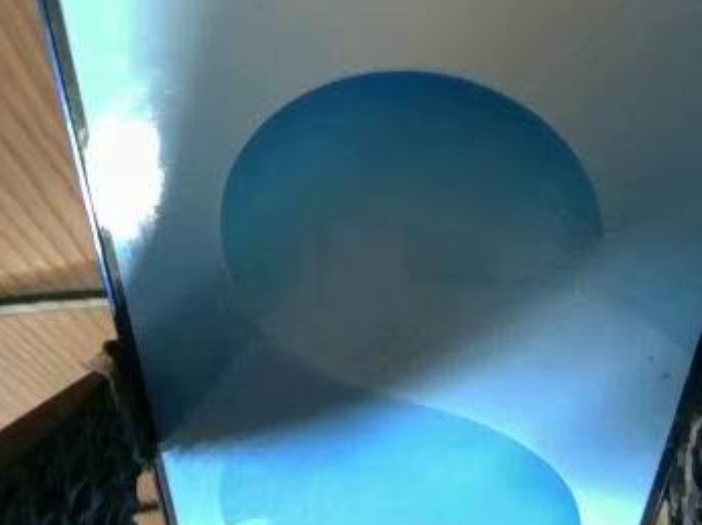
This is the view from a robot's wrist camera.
camera range to the phone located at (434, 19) (mm): 62
the phone side-to-side offset from the fingertips (mm; positive means left): -3
